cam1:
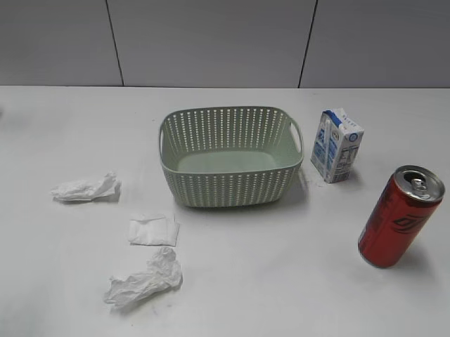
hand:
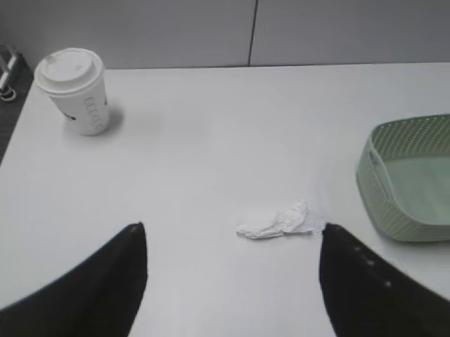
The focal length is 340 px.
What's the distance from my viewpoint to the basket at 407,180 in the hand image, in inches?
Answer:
20.3
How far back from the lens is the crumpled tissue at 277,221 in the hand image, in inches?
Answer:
18.3
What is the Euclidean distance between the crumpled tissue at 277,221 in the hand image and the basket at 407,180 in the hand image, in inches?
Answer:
8.4
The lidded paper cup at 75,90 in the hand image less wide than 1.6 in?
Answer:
no
